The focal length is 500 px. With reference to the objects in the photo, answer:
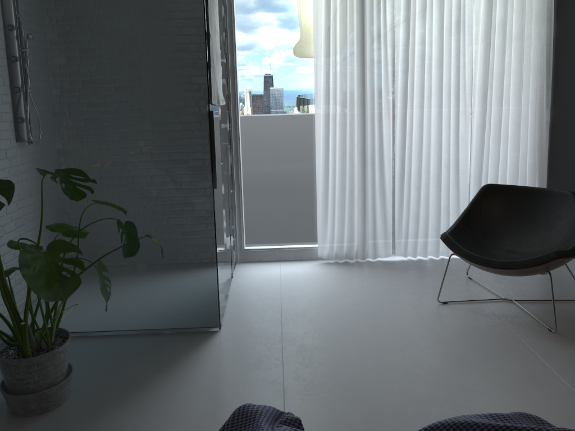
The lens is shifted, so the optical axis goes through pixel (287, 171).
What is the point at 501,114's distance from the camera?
383cm

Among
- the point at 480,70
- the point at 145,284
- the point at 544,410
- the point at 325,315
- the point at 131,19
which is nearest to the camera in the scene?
the point at 544,410

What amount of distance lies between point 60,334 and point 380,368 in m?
1.55

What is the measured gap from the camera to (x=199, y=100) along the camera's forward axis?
106 inches

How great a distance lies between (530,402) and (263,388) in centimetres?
117

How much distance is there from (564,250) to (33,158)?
307 centimetres

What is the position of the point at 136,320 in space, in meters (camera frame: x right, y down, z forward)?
(-0.87, 0.86, 2.87)

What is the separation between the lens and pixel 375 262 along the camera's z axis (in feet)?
13.0

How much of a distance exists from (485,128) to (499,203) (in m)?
0.69

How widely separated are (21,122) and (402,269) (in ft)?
9.11

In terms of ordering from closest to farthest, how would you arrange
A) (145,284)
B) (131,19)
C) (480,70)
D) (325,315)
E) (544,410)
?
(544,410) → (131,19) → (145,284) → (325,315) → (480,70)

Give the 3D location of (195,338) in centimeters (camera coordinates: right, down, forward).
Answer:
(-52, 94, 280)

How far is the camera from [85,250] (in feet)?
9.18

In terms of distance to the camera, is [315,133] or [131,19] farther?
[315,133]

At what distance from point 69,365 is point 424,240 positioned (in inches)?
107

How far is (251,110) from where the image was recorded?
395 centimetres

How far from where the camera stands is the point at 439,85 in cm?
380

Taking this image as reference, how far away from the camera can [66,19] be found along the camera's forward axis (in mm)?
2612

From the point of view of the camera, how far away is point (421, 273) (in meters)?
3.70

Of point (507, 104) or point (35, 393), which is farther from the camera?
point (507, 104)

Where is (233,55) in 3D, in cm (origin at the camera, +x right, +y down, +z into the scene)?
(-41, -90, 383)

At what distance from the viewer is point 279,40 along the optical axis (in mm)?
3875

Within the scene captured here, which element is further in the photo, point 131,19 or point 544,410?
point 131,19
